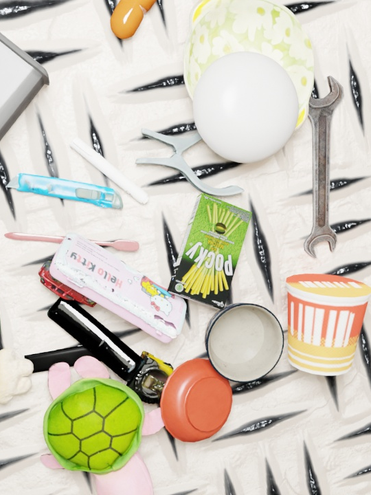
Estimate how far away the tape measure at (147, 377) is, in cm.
91.2
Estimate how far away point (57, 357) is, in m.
0.887
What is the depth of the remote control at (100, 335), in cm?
88.3
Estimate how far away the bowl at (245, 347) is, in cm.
92.5
